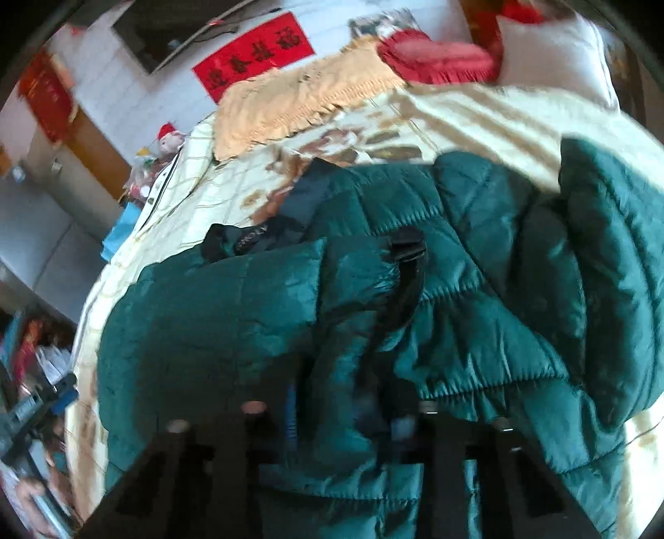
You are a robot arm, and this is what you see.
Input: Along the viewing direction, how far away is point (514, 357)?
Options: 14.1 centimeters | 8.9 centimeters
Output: 8.9 centimeters
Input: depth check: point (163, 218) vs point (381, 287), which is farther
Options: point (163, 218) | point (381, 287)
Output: point (163, 218)
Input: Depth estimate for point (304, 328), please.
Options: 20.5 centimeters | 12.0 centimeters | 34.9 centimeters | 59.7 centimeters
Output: 12.0 centimeters
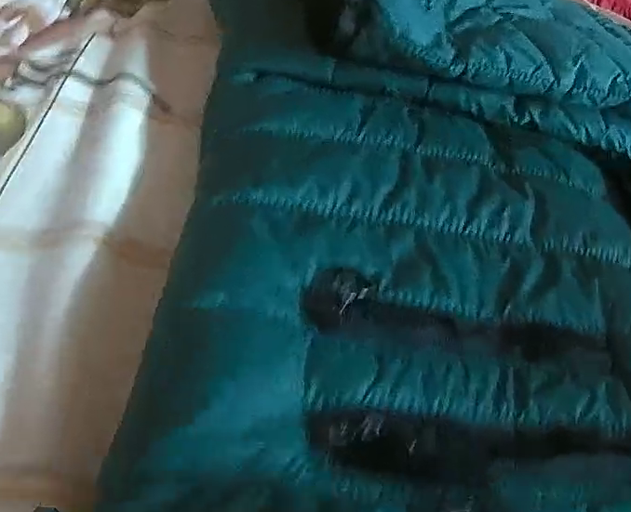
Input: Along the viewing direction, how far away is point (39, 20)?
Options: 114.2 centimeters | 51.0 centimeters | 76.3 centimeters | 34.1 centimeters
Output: 34.1 centimeters
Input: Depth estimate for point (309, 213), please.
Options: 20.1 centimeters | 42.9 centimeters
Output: 20.1 centimeters
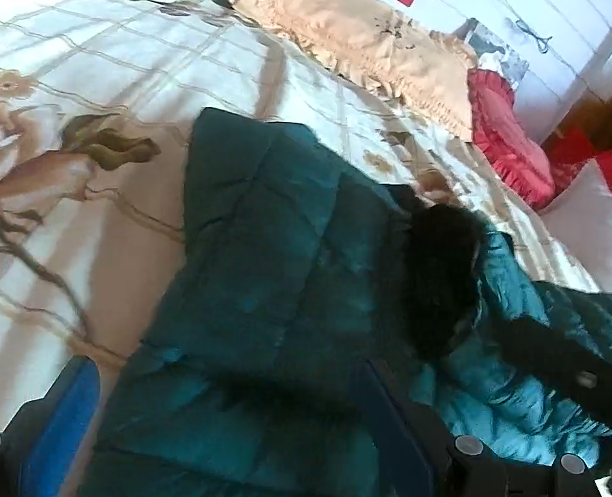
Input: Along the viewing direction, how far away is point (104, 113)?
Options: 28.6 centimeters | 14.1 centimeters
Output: 28.6 centimeters
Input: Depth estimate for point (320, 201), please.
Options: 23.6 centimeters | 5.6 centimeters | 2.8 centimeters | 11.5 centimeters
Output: 23.6 centimeters
